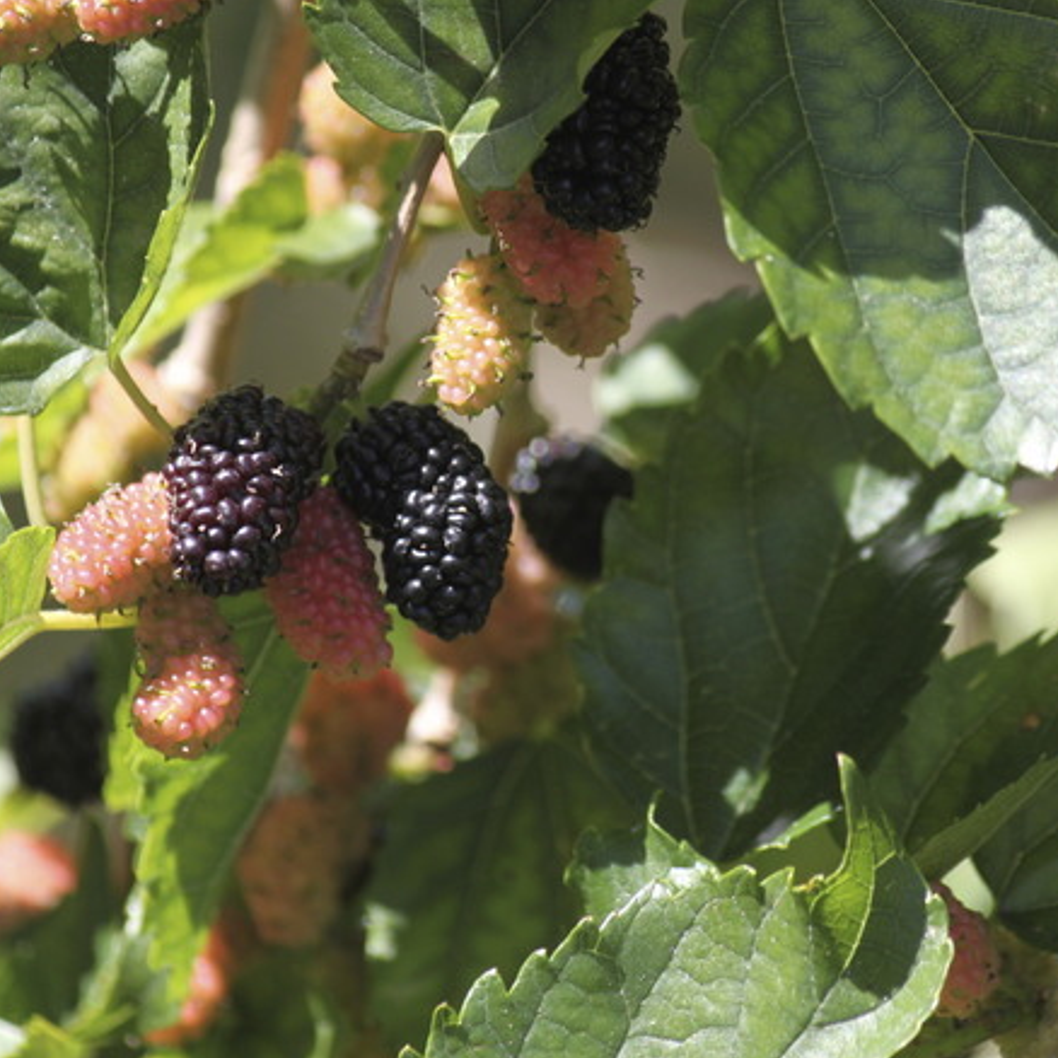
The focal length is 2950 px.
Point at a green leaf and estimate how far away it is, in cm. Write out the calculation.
Position in the image: (769, 600)
Endpoints: (672, 827), (846, 407)
Span in pixels = √((846 − 672)² + (827 − 407)²) = 455 px
Actual span ≈ 4.8 cm
Distance from the camera = focal length × actual span ÷ span in pixels = 2950 × 4.8 ÷ 455 = 31.1 cm
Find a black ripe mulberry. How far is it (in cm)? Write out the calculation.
Position in the image: (428, 515)
Endpoints: (385, 407), (474, 629)
Span in pixels = √((474 − 385)² + (629 − 407)²) = 239 px
Actual span ≈ 2.2 cm
Distance from the camera = focal length × actual span ÷ span in pixels = 2950 × 2.2 ÷ 239 = 27.2 cm
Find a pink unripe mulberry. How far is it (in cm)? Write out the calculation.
Position in the image: (332, 593)
Endpoints: (312, 493), (346, 675)
Span in pixels = √((346 − 312)² + (675 − 493)²) = 185 px
Actual span ≈ 1.7 cm
Distance from the camera = focal length × actual span ÷ span in pixels = 2950 × 1.7 ÷ 185 = 27.1 cm
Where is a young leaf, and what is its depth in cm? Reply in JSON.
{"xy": [986, 184], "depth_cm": 26.5}
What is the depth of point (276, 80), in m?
0.388
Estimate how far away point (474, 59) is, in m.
0.270
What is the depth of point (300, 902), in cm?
34.6
